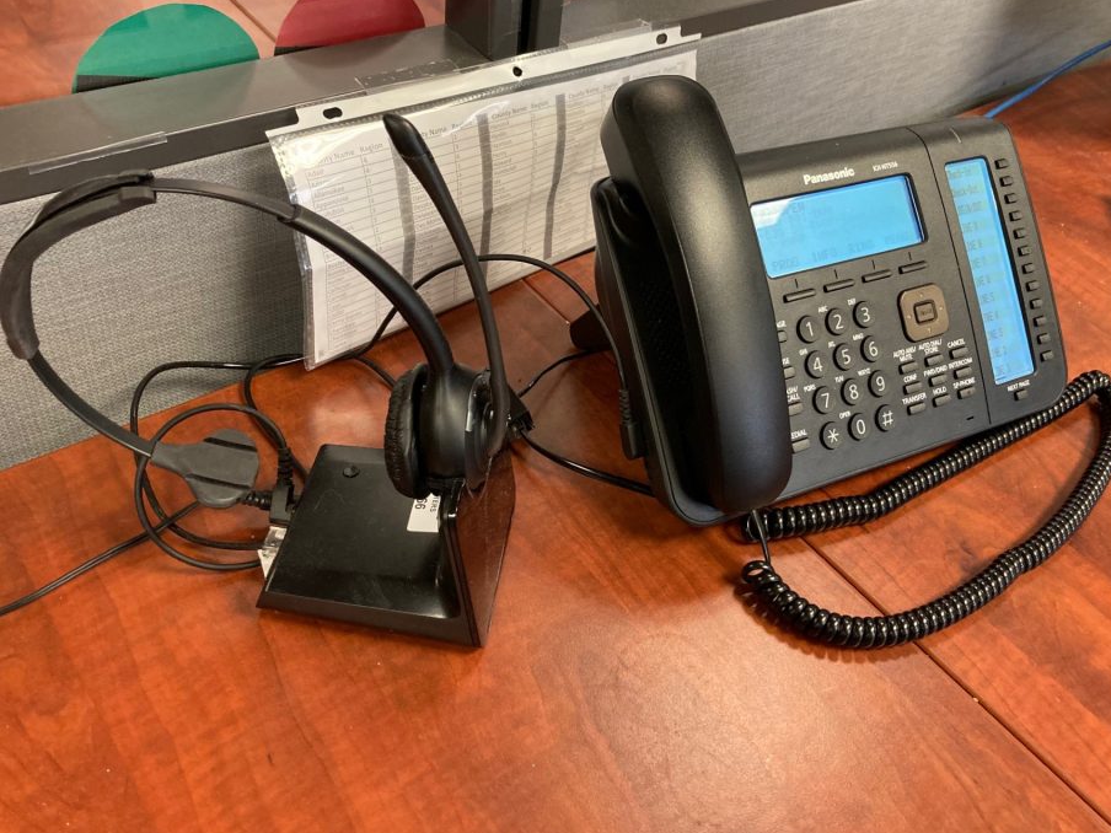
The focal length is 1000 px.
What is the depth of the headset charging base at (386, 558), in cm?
55.8
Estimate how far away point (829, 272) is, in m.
0.634
